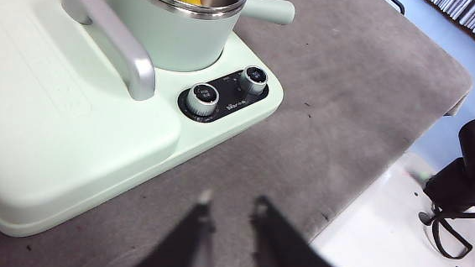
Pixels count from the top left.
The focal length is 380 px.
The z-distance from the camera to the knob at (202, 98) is 16.2 in.
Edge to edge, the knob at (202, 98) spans 1.2 in.
